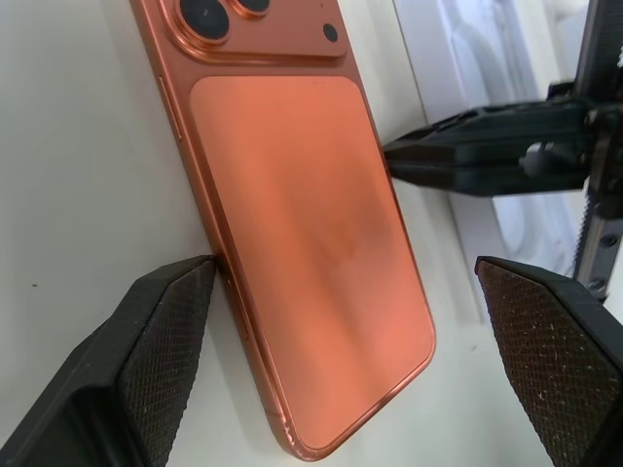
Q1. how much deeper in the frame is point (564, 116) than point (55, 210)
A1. Close to 4.7 cm.

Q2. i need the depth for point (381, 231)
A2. The camera is 12.9 cm from point (381, 231).

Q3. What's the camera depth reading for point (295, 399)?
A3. Maybe 9.8 cm.

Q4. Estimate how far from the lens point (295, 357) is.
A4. Roughly 10.0 cm.

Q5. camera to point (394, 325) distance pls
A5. About 12.5 cm.

